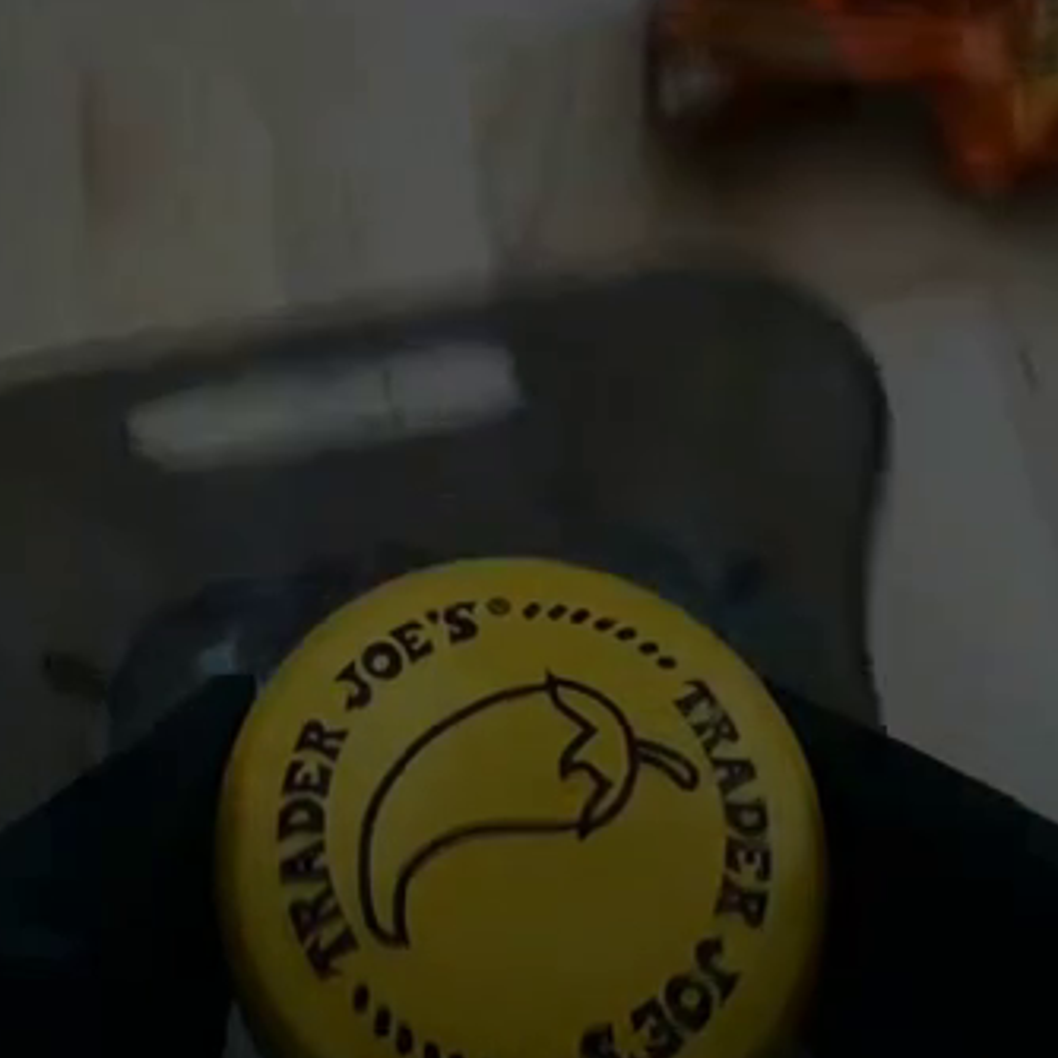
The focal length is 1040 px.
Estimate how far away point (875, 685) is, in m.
0.18
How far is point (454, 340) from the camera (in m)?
0.21
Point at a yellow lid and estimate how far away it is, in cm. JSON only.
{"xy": [521, 882], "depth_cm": 7.3}
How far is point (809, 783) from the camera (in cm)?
7.8
